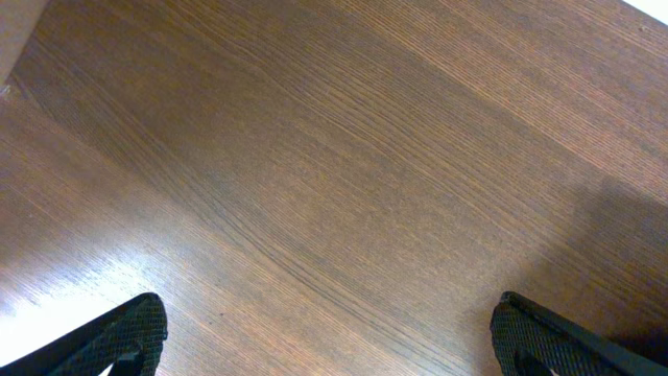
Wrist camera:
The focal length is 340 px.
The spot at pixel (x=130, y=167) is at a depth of 39 cm.
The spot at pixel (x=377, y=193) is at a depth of 36 cm.
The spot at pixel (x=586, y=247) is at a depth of 34 cm.
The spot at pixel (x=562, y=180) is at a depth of 34 cm.
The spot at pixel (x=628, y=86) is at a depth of 33 cm.
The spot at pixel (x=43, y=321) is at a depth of 40 cm.
